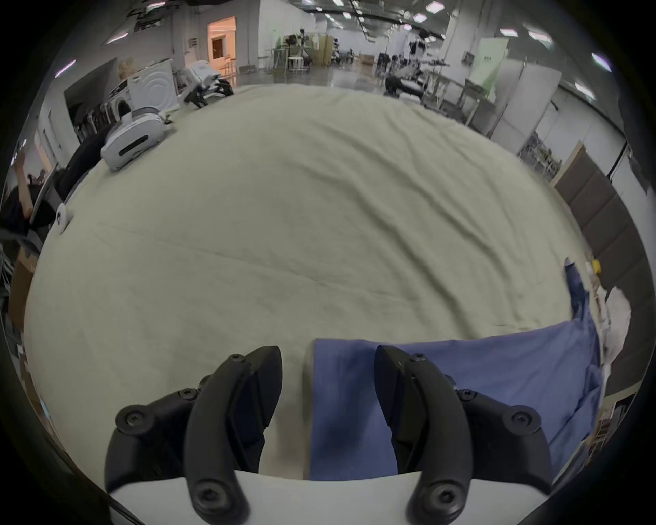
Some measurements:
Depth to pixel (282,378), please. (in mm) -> 108
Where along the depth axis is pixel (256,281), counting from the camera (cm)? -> 13.8
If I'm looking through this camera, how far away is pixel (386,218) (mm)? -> 181
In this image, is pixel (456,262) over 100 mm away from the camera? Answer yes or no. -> Yes.
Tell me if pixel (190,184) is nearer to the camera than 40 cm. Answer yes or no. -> Yes.
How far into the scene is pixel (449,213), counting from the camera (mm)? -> 201
